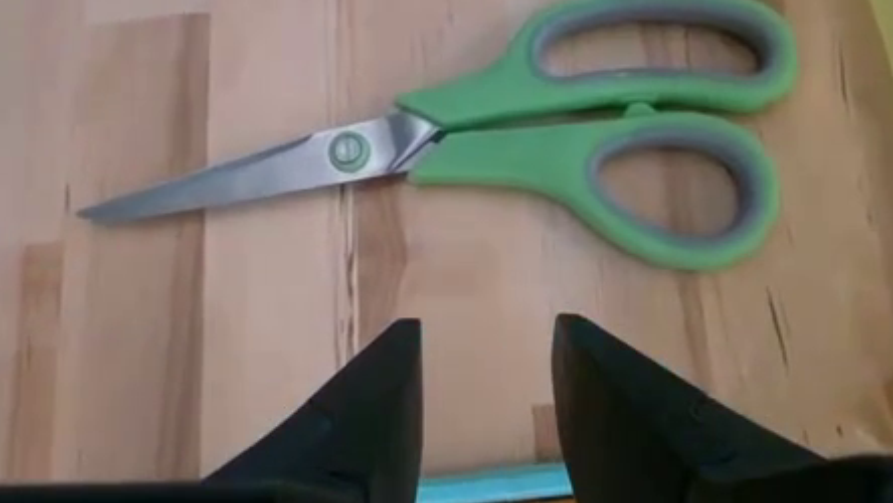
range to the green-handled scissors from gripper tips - 0.076 meters
